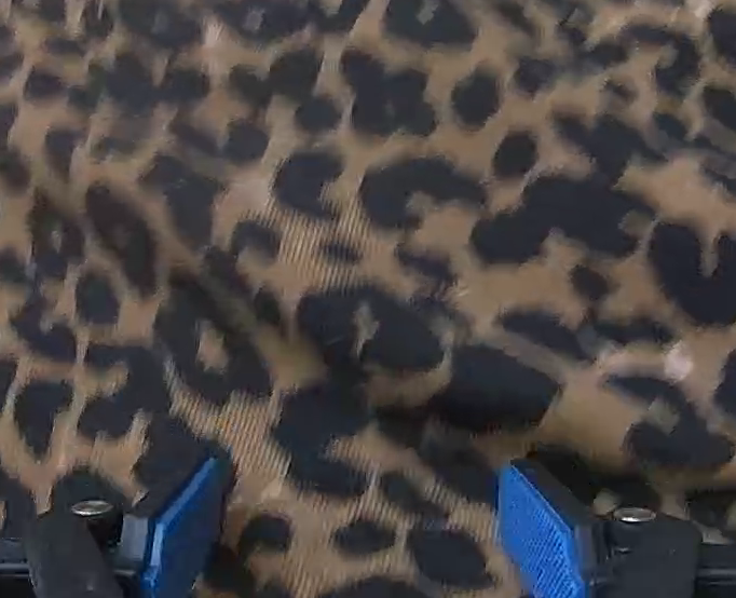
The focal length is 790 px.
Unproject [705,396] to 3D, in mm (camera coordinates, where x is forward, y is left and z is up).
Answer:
(160, -72, -21)

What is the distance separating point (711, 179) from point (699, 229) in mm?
16

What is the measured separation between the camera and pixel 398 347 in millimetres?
162

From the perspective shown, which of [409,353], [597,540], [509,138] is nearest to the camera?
[597,540]

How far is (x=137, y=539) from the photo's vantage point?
91 millimetres

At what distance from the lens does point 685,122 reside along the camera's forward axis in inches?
7.62

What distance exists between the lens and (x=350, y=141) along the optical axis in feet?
0.62

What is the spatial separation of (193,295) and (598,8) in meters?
0.14

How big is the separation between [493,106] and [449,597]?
0.382 ft

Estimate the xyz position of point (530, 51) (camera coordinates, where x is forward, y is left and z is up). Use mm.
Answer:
(199, -42, 65)

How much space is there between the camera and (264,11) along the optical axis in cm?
21.0

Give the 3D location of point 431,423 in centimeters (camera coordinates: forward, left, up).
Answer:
(16.2, -1.3, -2.5)

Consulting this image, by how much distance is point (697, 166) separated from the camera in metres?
0.19

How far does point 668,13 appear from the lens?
0.689ft

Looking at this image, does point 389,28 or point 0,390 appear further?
point 389,28

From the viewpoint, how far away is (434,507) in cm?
15.4

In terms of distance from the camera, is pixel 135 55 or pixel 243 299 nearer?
pixel 243 299

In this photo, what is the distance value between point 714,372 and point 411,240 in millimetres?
74

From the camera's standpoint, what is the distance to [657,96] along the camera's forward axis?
0.20m

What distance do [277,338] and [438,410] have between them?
0.04 meters

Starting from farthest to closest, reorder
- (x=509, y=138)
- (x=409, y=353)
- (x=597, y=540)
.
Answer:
(x=509, y=138) → (x=409, y=353) → (x=597, y=540)

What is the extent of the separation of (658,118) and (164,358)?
13.6cm

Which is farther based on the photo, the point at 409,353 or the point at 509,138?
the point at 509,138
